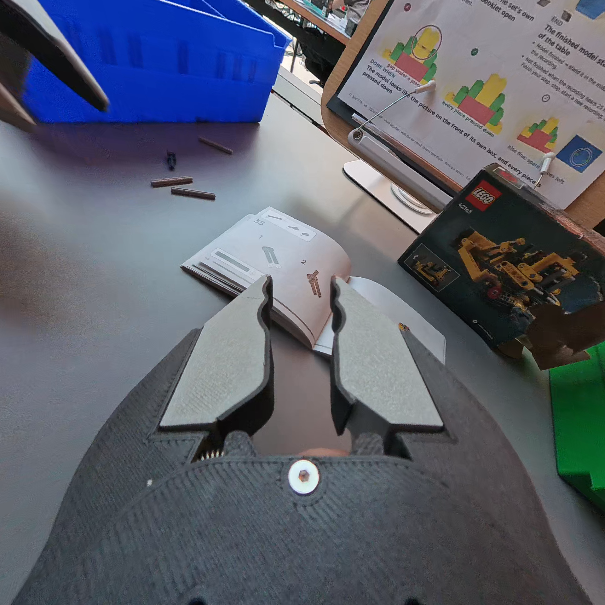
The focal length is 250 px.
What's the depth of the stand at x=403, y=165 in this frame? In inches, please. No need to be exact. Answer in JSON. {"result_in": 11}
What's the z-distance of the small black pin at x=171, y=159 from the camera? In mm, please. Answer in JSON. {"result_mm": 256}
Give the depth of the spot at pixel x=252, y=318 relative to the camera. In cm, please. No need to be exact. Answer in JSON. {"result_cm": 10}
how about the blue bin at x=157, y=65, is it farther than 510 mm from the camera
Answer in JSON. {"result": false}
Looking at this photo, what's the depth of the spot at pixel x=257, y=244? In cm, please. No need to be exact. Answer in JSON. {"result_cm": 22}
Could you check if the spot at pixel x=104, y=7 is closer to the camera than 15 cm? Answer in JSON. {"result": false}
